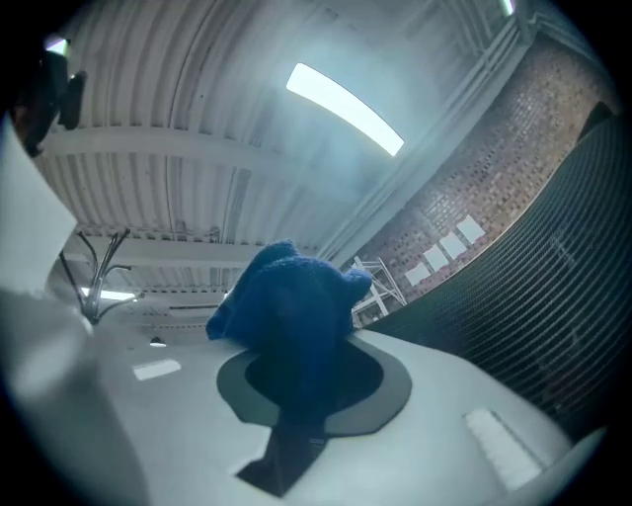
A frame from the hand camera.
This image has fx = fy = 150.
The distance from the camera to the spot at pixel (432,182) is 64 inches.
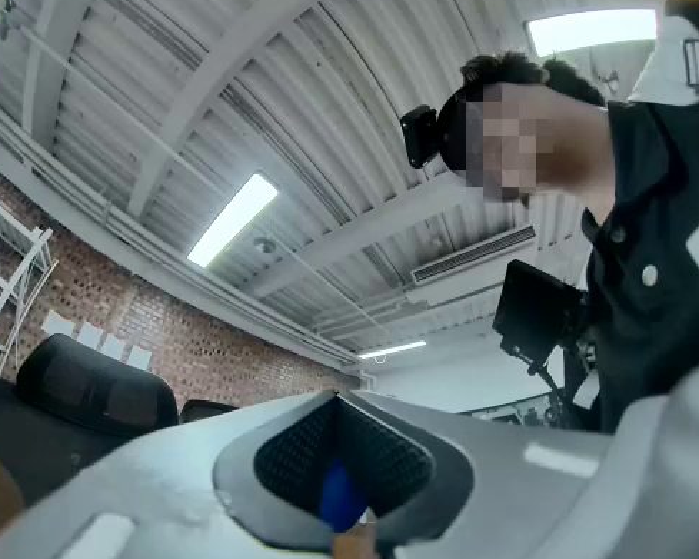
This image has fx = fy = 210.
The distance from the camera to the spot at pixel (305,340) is 131 inches.
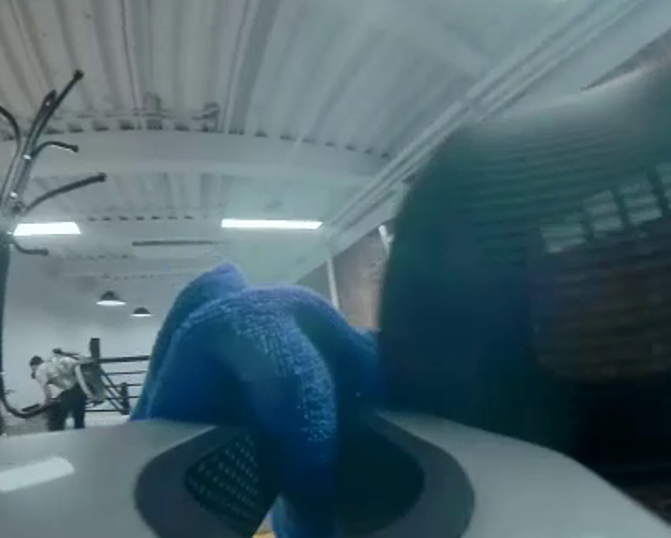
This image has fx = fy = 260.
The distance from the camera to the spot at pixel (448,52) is 54 inches.
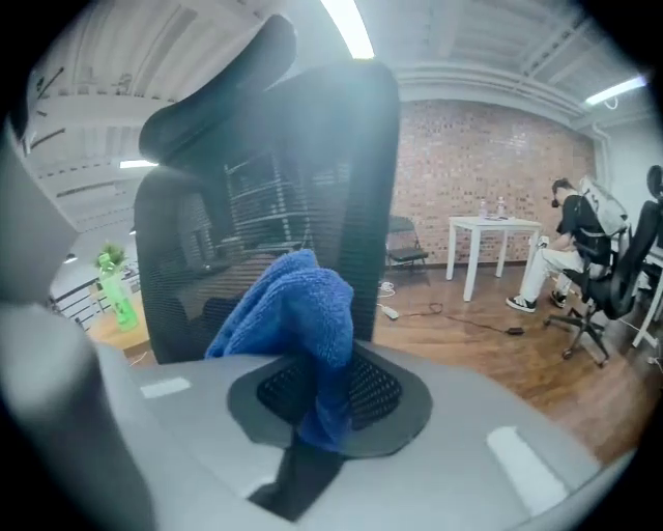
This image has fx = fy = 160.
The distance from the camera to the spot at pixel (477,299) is 47 inches.
